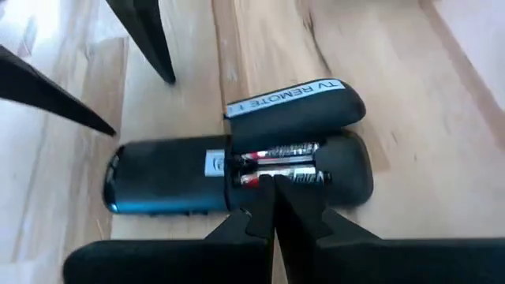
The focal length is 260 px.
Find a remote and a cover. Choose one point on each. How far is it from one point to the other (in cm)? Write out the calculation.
Remote: at (237, 179), depth ≈ 12.5 cm
Cover: at (293, 104), depth ≈ 12.8 cm
Gap in the image plane ≈ 4.6 cm
Depth gap = 12.8 - 12.5 = 0.3 cm
Total distance = √(gap in the image plane² + depth gap²) = √(4.6² + 0.3²) = 4.6 cm
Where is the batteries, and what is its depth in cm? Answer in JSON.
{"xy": [298, 171], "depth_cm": 12.2}
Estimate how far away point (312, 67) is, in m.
0.16
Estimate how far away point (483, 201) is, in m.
0.12
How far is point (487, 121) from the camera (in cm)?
13.2
